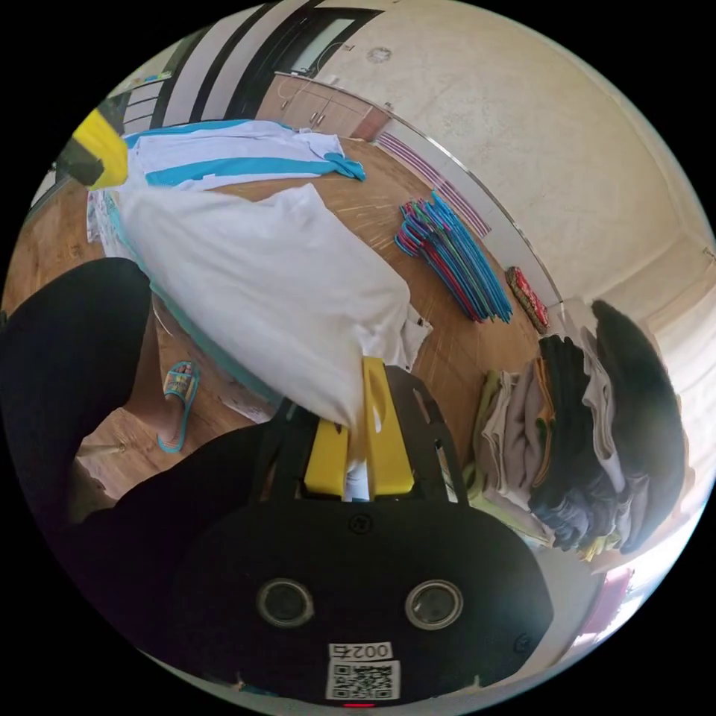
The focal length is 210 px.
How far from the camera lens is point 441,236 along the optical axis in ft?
1.439

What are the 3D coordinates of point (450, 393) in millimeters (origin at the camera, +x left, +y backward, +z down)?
(-160, -348, 57)

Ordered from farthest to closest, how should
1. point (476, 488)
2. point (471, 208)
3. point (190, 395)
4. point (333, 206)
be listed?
point (471, 208) → point (190, 395) → point (333, 206) → point (476, 488)

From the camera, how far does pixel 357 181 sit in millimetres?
526

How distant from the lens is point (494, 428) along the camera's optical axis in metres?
0.311

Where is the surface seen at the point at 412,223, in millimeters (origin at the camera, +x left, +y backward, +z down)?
(-116, -398, -306)

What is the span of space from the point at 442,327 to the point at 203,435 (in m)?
0.741

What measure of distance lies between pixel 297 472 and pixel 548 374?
1.369ft

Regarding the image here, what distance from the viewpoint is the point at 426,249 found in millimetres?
506

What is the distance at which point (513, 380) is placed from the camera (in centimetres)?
38.4

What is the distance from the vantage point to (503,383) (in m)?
0.391

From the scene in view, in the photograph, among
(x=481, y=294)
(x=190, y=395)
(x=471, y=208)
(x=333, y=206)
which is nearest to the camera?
(x=333, y=206)

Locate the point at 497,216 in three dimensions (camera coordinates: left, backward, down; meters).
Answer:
(-1.169, -1.304, -1.236)

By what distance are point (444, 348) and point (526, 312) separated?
1549 mm

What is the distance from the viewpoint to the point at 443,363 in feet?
1.200

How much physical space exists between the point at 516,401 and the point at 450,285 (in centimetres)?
35.0

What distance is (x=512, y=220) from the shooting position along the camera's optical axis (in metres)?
1.260

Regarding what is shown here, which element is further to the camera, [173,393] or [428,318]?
[173,393]

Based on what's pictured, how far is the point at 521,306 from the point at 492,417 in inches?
60.16

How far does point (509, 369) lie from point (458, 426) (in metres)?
0.449

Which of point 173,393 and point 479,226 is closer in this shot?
point 173,393

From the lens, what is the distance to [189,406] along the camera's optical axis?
1.714ft

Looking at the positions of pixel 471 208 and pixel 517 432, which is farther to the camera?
pixel 471 208
